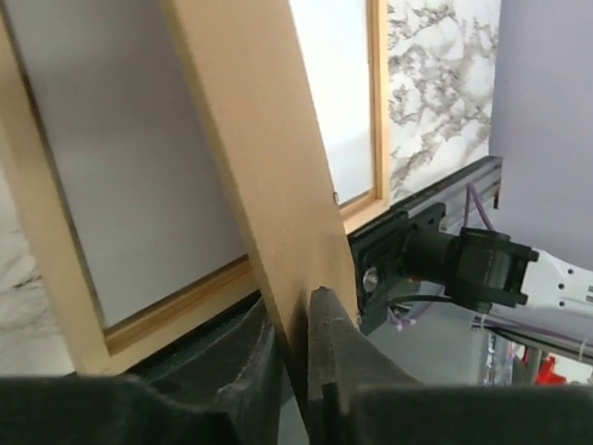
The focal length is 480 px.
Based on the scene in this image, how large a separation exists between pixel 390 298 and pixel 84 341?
378mm

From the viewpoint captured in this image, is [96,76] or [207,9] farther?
[96,76]

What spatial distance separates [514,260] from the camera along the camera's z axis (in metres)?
0.480

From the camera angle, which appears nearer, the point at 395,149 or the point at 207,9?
the point at 207,9

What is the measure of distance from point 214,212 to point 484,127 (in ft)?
1.719

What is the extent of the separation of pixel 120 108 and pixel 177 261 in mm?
110

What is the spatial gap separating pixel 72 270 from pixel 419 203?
0.434m

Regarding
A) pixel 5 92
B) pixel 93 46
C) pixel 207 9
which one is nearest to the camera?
pixel 207 9

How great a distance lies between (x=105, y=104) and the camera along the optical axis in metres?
0.280

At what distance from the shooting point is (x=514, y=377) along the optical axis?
1092mm

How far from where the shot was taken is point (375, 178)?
0.508 m

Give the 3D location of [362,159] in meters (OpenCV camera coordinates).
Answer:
(0.068, -0.065, 0.486)

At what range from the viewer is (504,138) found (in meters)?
0.760

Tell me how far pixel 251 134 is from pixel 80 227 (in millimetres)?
200

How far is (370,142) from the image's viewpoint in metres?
0.491

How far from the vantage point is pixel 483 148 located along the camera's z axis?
733 millimetres

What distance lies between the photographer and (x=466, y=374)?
889mm

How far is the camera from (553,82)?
26.89 inches

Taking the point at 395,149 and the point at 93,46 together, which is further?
the point at 395,149

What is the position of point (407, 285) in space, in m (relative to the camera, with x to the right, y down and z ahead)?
(0.145, 0.083, 0.611)

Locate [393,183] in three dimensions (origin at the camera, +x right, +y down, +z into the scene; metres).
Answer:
(0.113, -0.045, 0.546)

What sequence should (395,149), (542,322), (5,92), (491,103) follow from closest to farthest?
(5,92), (395,149), (491,103), (542,322)

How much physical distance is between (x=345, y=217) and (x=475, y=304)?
0.176 m
